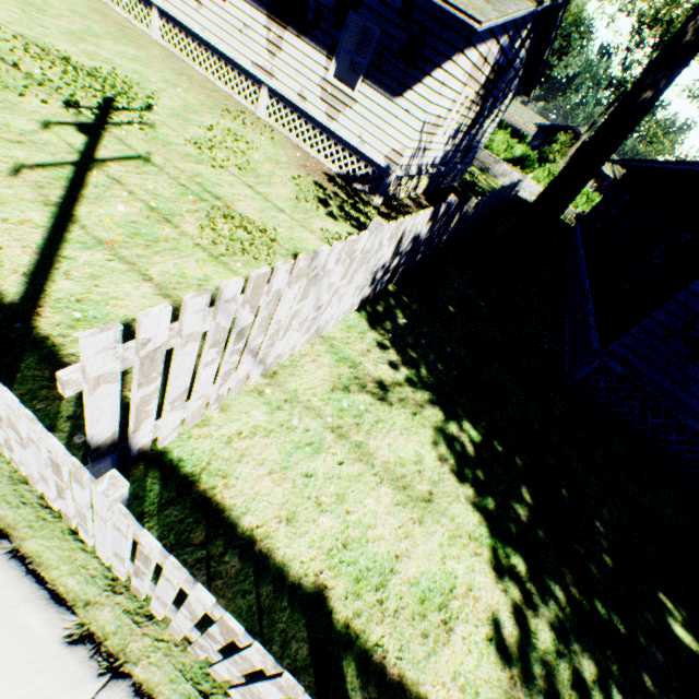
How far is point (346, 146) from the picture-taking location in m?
10.7

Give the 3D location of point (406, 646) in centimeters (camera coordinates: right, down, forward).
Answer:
(51, 266, 314)

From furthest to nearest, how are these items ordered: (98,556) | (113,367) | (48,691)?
(98,556), (48,691), (113,367)

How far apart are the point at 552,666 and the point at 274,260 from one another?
657cm

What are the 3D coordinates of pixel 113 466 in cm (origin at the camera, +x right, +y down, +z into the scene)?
(-184, 91, 272)

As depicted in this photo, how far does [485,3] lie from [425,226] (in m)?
5.68

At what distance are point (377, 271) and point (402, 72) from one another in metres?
6.92

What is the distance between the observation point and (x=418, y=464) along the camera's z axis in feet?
15.1

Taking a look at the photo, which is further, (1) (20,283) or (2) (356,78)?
(2) (356,78)

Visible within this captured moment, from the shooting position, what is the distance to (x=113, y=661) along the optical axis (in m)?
2.26

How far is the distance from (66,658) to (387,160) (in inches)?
444

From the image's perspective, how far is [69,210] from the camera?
493cm

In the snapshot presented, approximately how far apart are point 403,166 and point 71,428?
10.4 metres

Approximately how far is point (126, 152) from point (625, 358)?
1079cm

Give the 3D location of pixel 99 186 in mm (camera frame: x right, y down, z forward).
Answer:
(-3986, -2608, 5582)

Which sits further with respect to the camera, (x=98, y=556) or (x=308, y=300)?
(x=308, y=300)

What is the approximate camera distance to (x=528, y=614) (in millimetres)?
3861

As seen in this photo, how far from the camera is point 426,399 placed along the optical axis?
18.3 ft

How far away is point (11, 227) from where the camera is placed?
4297 millimetres

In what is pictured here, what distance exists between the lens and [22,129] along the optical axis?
5.69 meters

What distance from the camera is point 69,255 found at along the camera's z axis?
14.5 ft

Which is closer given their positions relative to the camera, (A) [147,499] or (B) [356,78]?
(A) [147,499]

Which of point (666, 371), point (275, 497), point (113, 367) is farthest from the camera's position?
point (666, 371)
